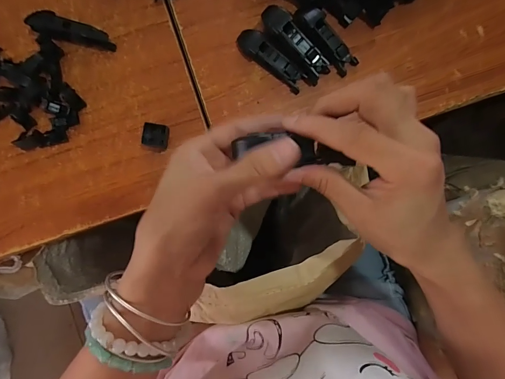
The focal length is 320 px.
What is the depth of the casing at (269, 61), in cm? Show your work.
Edge pixels: (240, 33), (299, 92)
Physical size ~ 7.6 cm
Size in pixels = sqrt((299 - 240)**2 + (92 - 33)**2) = 83 px
Distance from the camera = focal length * physical size / size in pixels = 320 * 7.6 / 83 = 29.3 cm
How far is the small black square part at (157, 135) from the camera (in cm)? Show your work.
Edge pixels: (141, 134), (168, 139)
Physical size ~ 2.5 cm
Size in pixels = sqrt((168 - 141)**2 + (139 - 134)**2) = 27 px
Distance from the camera = focal length * physical size / size in pixels = 320 * 2.5 / 27 = 29.6 cm
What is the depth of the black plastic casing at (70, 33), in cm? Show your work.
Edge pixels: (27, 16), (116, 48)
Physical size ~ 8.3 cm
Size in pixels = sqrt((116 - 27)**2 + (48 - 16)**2) = 95 px
Distance from the camera = focal length * physical size / size in pixels = 320 * 8.3 / 95 = 28.0 cm
